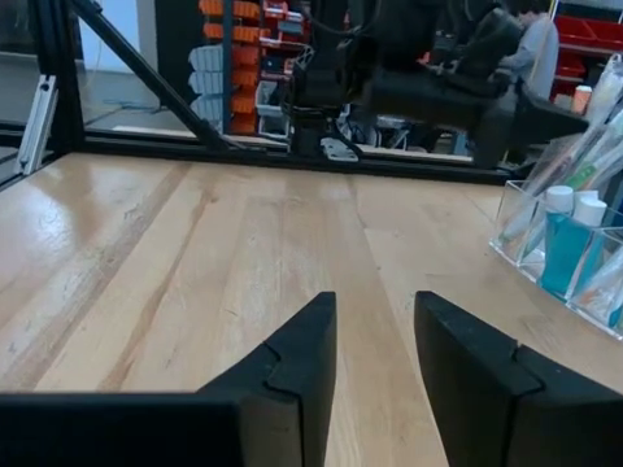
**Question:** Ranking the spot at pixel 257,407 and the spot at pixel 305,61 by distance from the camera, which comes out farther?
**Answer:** The spot at pixel 305,61 is the farther one.

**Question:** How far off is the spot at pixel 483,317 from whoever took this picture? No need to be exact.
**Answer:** 35 centimetres, roughly.

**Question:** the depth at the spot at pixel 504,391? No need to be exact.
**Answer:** It's 6 centimetres away.

